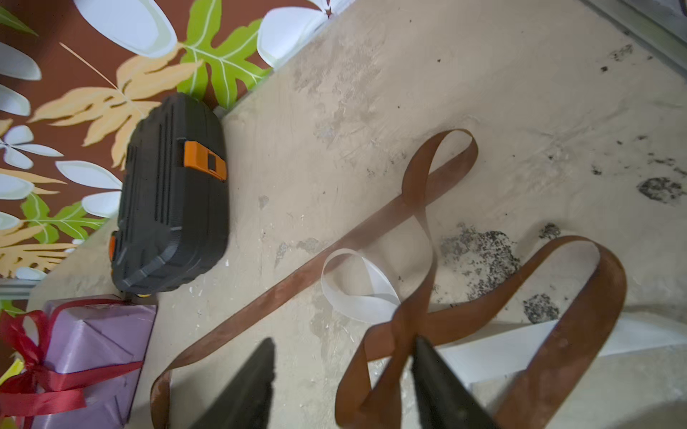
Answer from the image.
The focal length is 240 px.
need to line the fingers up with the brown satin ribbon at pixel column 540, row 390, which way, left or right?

Right

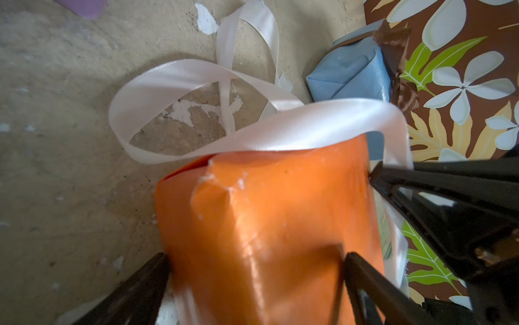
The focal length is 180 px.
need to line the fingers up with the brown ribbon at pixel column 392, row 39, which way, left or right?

Right

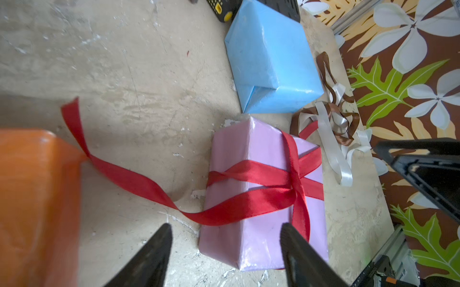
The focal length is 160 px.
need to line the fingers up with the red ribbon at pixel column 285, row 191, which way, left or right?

Right

